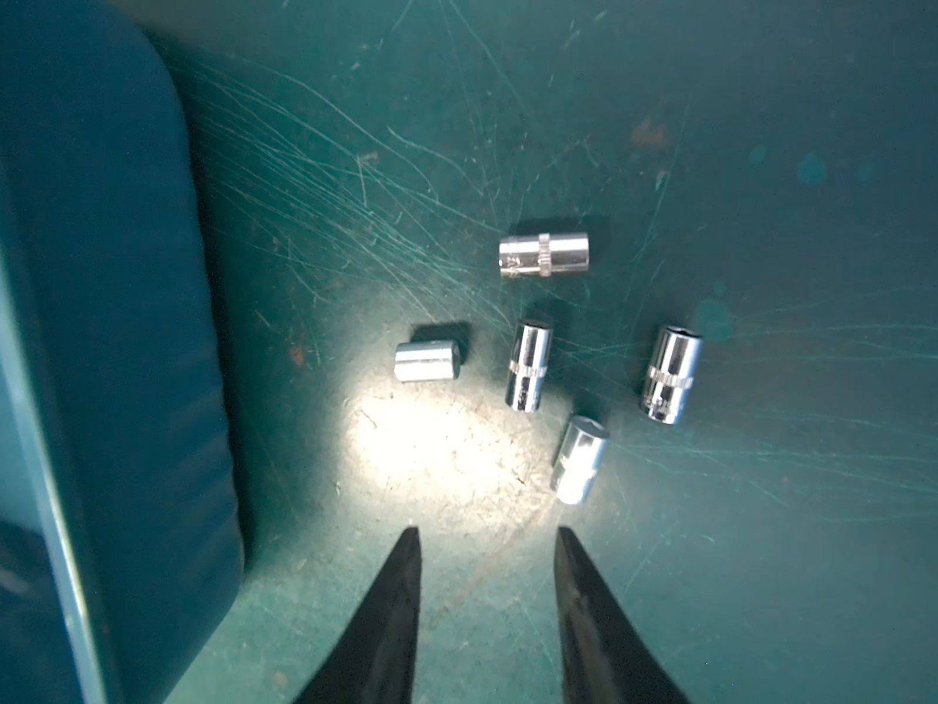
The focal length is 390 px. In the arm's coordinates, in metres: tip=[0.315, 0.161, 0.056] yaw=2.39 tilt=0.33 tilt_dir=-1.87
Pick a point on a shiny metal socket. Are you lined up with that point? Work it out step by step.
Shiny metal socket: pixel (672, 368)
Where the gripper would land: (498, 467)
Error right in the picture ≈ 0.052 m
Error up in the picture ≈ 0.039 m
Picture right, in the arm's axes = (cos(yaw), sin(yaw)) = (cos(2.39), sin(2.39)) = (-0.731, 0.683)
Picture up, in the arm's axes = (-sin(yaw), cos(yaw)) = (-0.683, -0.731)
Move = error right · picture right + error up · picture up = 0.052 · (-0.731, 0.683) + 0.039 · (-0.683, -0.731) = (-0.065, 0.007) m
Goal = tip + move = (0.315, 0.161) + (-0.065, 0.007) = (0.250, 0.168) m
Distance to move = √((-0.065)² + 0.007²) = 0.065 m
Lined up (within 0.02 m)? 0.065 ≥ 0.02, so no
